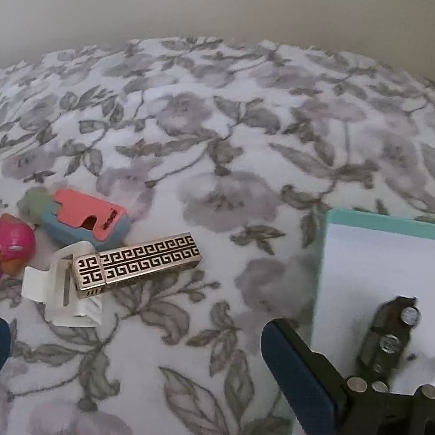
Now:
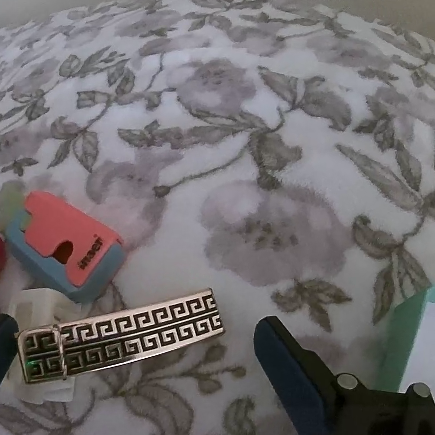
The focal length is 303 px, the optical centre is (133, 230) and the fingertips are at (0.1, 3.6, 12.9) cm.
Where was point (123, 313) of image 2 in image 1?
[137, 245]
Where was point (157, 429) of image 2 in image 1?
[165, 332]
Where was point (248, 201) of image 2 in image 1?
[209, 184]
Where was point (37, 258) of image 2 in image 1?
[69, 229]
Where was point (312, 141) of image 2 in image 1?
[251, 143]
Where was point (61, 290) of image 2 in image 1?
[91, 243]
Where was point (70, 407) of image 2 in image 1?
[99, 331]
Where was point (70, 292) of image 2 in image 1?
[97, 245]
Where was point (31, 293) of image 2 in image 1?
[70, 247]
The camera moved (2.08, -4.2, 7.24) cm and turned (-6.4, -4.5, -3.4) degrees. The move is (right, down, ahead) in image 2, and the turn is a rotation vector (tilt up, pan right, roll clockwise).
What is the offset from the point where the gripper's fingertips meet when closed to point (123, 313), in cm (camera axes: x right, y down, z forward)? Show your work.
Match in image 1: (137, 245)
Lens distortion: small
Without the rotation = (137, 245) rotated by (6.4, 4.5, 3.4) degrees = (161, 212)
Parallax in y = 212 - 313 = -101 px
Pixels from centre = 212 - 230 = -18 px
Depth = (focal length * move down - pixels from centre * move ahead) / parallax = (303 * (-4.2) - (-18) * 7.24) / (-101) = (-1272.6 - (-130.32)) / (-101) = -1142.28 / (-101) = 11.3 cm
Right of the camera = (x - centre x) * depth / focal length = (123 - 133) * 11.3 / 303 = -0.4 cm
Down from the camera = (y - centre y) * depth / focal length = (313 - 230) * 11.3 / 303 = 3.1 cm
From the fingertips = (right, down, depth) - fingertips = (-0.4, 3.1, 11.3) - (0.1, 3.6, 12.9) = (-0.5, -0.5, -1.6) cm
Would the fingertips close on that exact spot? yes
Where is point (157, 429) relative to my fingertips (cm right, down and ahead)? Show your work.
Match in image 1: (165, 332)
Lens distortion: too large to triangulate
Depth ~ 11.1 cm
Right of the camera ~ 1.0 cm
Down from the camera ~ 8.7 cm
From the fingertips = (right, down, depth) - fingertips = (1.0, 8.7, 11.1) - (0.1, 3.6, 12.9) = (0.9, 5.1, -1.8) cm
Would the fingertips close on that exact spot? no
